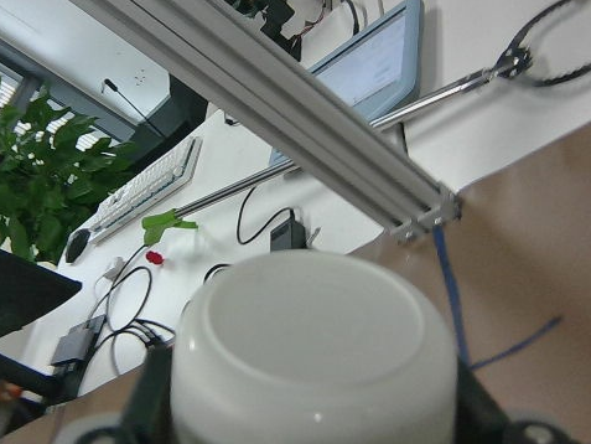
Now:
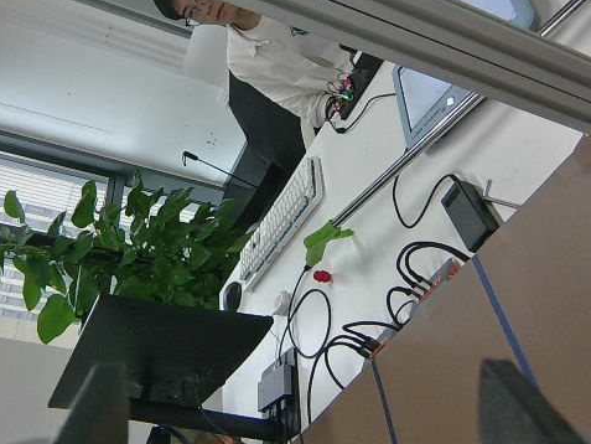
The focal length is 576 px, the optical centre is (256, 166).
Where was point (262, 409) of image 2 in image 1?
[53, 364]
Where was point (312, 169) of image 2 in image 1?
[190, 149]
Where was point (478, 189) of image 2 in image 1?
[307, 233]
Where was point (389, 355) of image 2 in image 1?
hidden
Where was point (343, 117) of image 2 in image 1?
hidden
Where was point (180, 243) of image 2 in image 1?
[66, 168]
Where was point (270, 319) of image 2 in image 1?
[78, 285]
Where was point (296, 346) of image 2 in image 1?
[108, 315]
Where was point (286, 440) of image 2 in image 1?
[58, 403]
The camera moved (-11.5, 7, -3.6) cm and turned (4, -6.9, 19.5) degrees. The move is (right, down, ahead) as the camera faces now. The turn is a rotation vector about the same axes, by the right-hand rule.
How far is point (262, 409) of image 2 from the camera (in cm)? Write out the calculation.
In image 1: (53, 364)
Lens distortion: small
Without the rotation = (53, 364) rotated by (-4, 6.9, -19.5) degrees = (206, 449)
Parallax in x = 206 − 262 = -56 px
Pixels from centre = 206 − 256 = -50 px
Depth = (focal length × move right − pixels from centre × move ahead) / parallax = (576 × (-11.5) − (-50) × (-3.6)) / (-56) = (-6624 − 180) / (-56) = -6804 / (-56) = 121.5 cm
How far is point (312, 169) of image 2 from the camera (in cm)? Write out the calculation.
In image 1: (190, 149)
Lens distortion: small
Without the rotation = (190, 149) rotated by (-4, 6.9, -19.5) degrees = (263, 200)
Parallax in x = 263 − 312 = -49 px
Pixels from centre = 263 − 256 = 7 px
Depth = (focal length × move right − pixels from centre × move ahead) / parallax = (576 × (-11.5) − 7 × (-3.6)) / (-49) = (-6624 − (-25.2)) / (-49) = -6598.8 / (-49) = 134.7 cm
